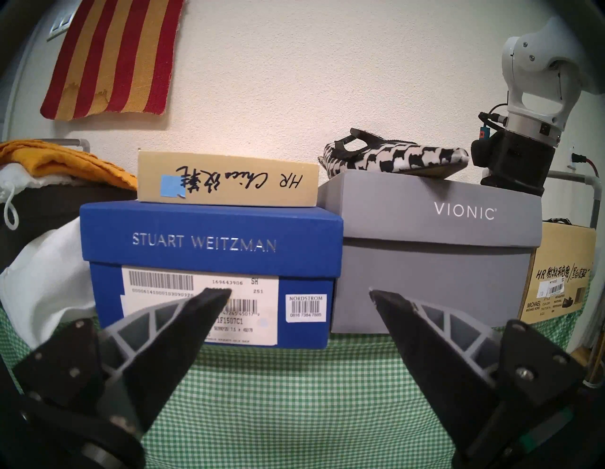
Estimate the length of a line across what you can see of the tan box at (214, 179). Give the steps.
Actual size: about 14.4 cm
Endpoints: (137, 176), (317, 184)
Size in pixels = sqrt((317 - 137)^2 + (184 - 176)^2) = 180 px
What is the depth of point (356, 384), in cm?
17.1
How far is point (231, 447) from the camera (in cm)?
17.2
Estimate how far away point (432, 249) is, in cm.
15.7
